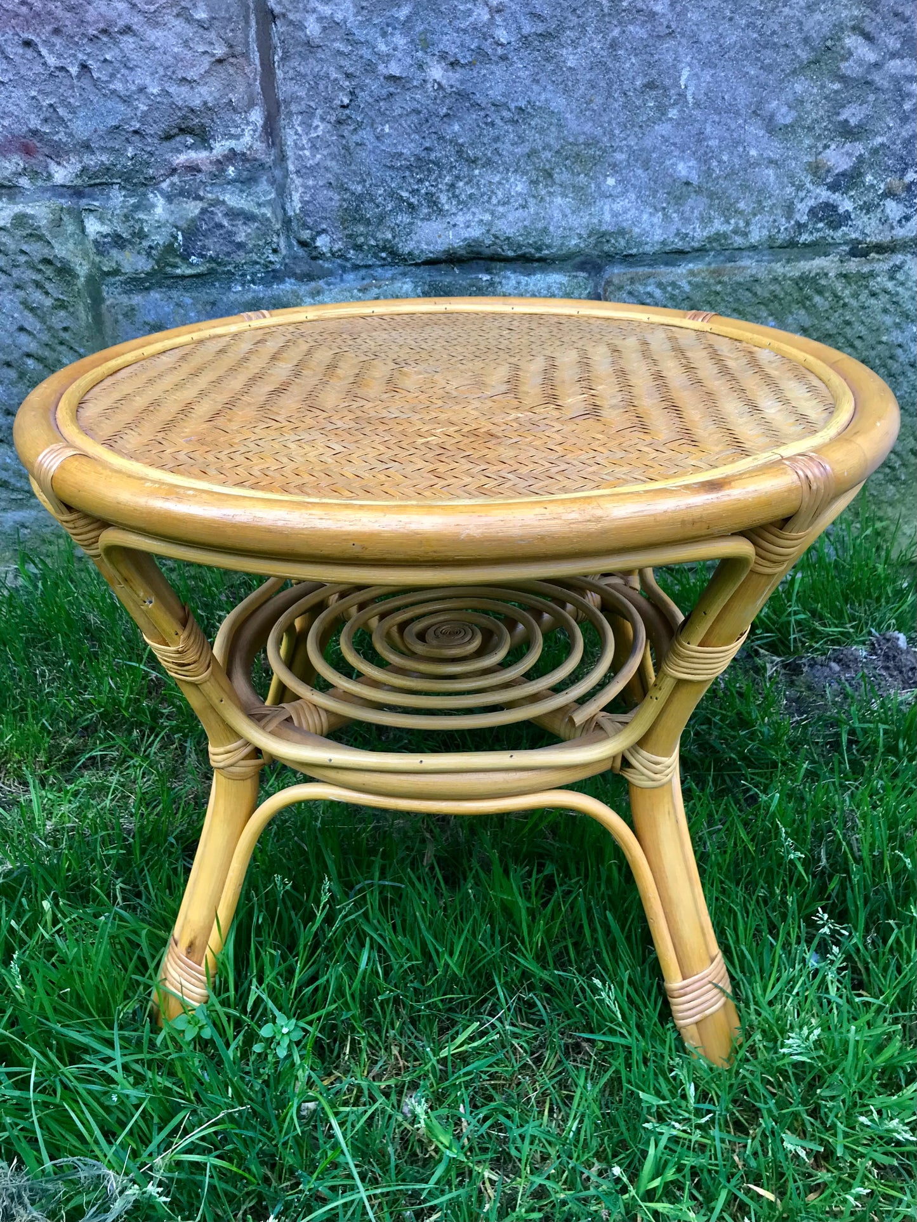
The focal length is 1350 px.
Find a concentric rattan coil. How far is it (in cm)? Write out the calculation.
Location: (459, 651)
Edge pixels: (268, 659), (642, 648)
Size in pixels = √((642 − 268)² + (659 − 648)²) = 374 px
Physical size ≈ 34.2 cm
Depth = focal length × physical size ÷ size in pixels = 1350 × 34.2 ÷ 374 = 123.4 cm
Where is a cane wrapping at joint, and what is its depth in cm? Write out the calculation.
Location: (56, 507)
Edge pixels: (42, 451), (94, 556)
Size in pixels = √((94 − 42)² + (556 − 451)²) = 117 px
Physical size ≈ 8.4 cm
Depth = focal length × physical size ÷ size in pixels = 1350 × 8.4 ÷ 117 = 96.9 cm
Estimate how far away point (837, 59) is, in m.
1.531
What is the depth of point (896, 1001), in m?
1.128
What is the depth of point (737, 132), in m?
1.558
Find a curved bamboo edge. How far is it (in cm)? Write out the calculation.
Location: (460, 518)
Edge pixels: (32, 469), (882, 457)
Size in pixels = √((882 − 32)² + (469 − 457)²) = 850 px
Physical size ≈ 55.0 cm
Depth = focal length × physical size ÷ size in pixels = 1350 × 55.0 ÷ 850 = 87.4 cm
